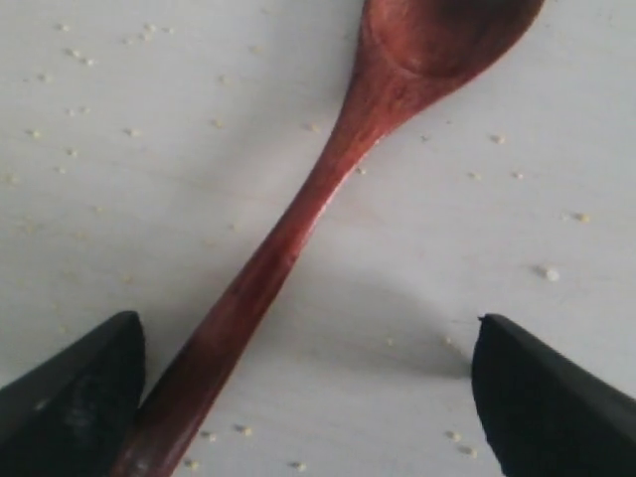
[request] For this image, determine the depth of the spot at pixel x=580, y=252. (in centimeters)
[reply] 13.1 cm
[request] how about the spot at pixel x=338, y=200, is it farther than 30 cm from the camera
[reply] no
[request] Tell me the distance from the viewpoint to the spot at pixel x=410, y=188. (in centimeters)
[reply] 13.1 cm
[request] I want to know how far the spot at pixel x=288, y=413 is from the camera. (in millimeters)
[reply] 126 mm
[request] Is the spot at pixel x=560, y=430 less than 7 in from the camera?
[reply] yes
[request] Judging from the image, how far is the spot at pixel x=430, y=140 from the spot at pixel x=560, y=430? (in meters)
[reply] 0.075 m
